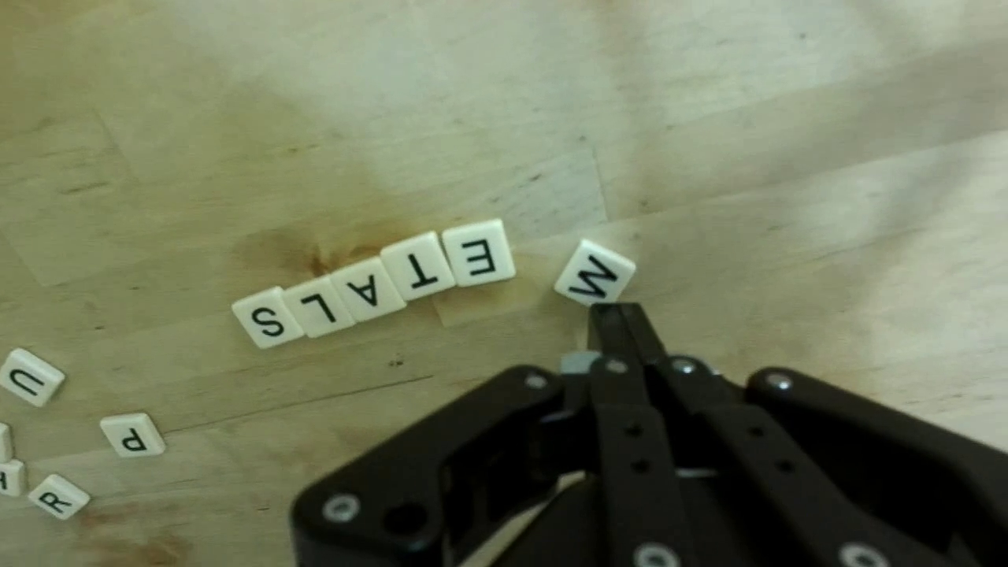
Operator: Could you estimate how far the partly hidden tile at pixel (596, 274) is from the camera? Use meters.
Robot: 0.179 meters
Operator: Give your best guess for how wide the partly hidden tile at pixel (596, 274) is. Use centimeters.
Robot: 1.9 centimeters
